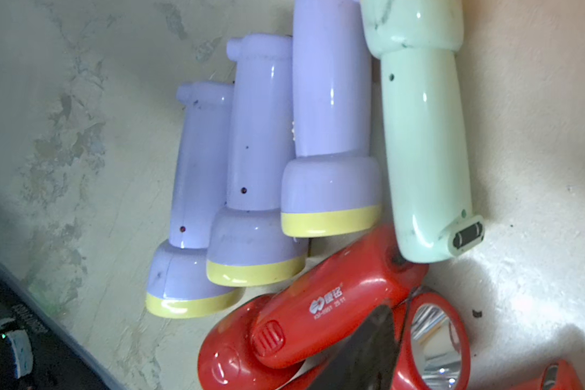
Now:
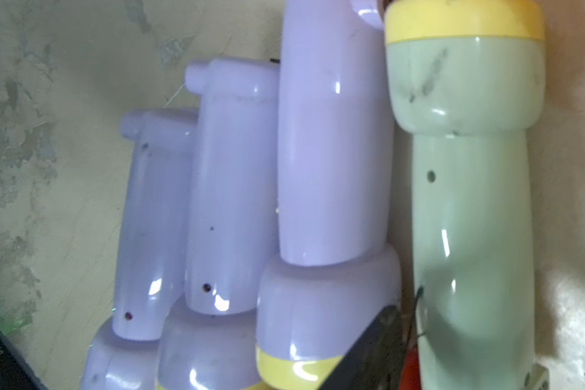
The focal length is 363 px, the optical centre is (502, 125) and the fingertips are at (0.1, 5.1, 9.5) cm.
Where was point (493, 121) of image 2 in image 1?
[428, 38]
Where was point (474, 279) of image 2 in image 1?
[424, 140]
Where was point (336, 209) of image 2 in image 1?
[334, 117]
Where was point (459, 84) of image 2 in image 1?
[404, 14]
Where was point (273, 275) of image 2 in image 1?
[293, 163]
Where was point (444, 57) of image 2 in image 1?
out of view
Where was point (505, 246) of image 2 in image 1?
[443, 119]
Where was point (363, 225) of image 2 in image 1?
[352, 130]
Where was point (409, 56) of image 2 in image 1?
[372, 2]
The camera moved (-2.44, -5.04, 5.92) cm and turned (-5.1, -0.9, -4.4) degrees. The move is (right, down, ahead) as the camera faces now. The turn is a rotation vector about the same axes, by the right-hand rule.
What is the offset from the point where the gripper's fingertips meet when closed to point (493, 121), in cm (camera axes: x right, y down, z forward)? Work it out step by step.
In image 1: (428, 38)
Lens distortion: small, but non-square pixels can throw off triangulation
Depth ≈ 9.7 cm
Right of the camera = (x − centre x) × depth ÷ focal length = (493 − 502) × 9.7 ÷ 363 = -0.2 cm
Down from the camera = (y − centre y) × depth ÷ focal length = (121 − 125) × 9.7 ÷ 363 = -0.1 cm
From the fingertips = (right, down, depth) − fingertips = (-0.2, -0.1, 9.7) − (0.1, 5.1, 9.5) = (-0.3, -5.2, 0.2) cm
Between the fingers? no
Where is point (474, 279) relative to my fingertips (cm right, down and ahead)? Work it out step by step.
In image 1: (424, 140)
Lens distortion: small
With the camera's turn undone = (424, 140) rotated by (5.1, 0.9, 4.4) degrees = (430, 102)
Shift in y = 102 − 279 = -177 px
Pixels from centre = 102 − 125 = -23 px
Depth = (focal length × move down − pixels from centre × move ahead) ÷ shift = (363 × (-5.04) − (-23) × 5.92) ÷ (-177) = (-1829.52 − (-136.16)) ÷ (-177) = -1693.36 ÷ (-177) = 9.6 cm
Right of the camera ≈ -0.7 cm
Down from the camera ≈ 3.8 cm
From the fingertips = (right, down, depth) − fingertips = (-0.7, 3.8, 9.6) − (0.1, 5.1, 9.5) = (-0.8, -1.3, 0.1) cm
Between the fingers? maybe
